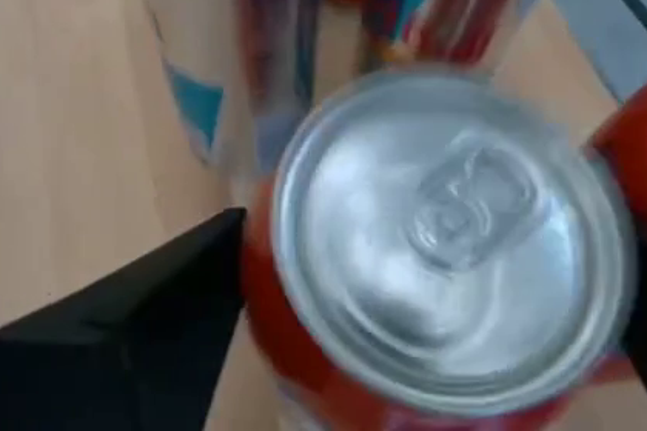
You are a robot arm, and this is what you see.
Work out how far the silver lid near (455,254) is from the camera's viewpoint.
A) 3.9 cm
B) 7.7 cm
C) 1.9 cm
B
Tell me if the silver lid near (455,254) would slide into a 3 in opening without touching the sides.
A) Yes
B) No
A
